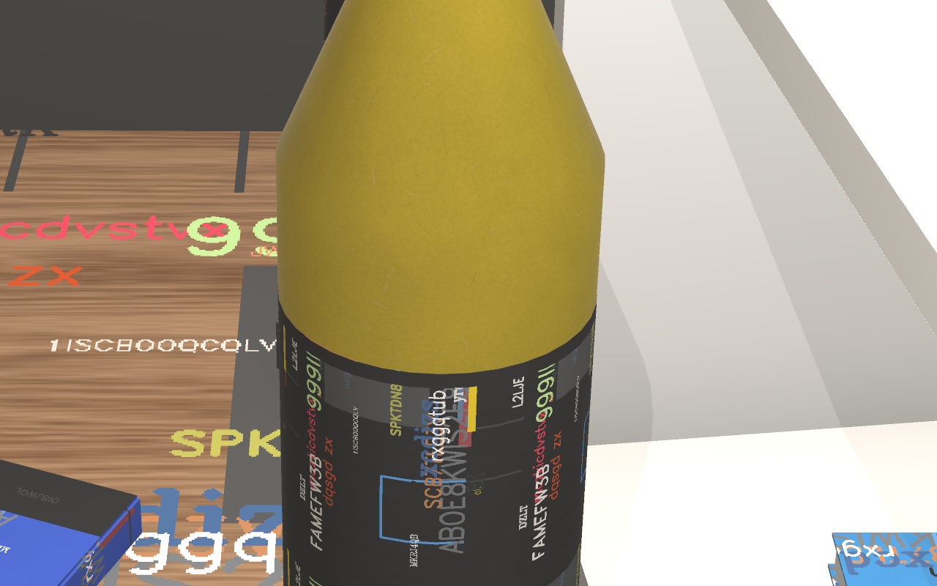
the surface at (227, 275) z-depth	84.5cm
estimated depth of the surface at (769, 20)	45.5cm
the surface at (643, 245) range from camera	69.9cm
distance to the surface at (862, 343) minus distance to the surface at (527, 386)	20.6cm
camera range to the surface at (587, 486)	71.5cm
the surface at (273, 546) depth	70.6cm
d(the surface at (527, 386), the surface at (587, 486))	19.5cm
line length the surface at (227, 275) to the surface at (862, 343)	24.4cm
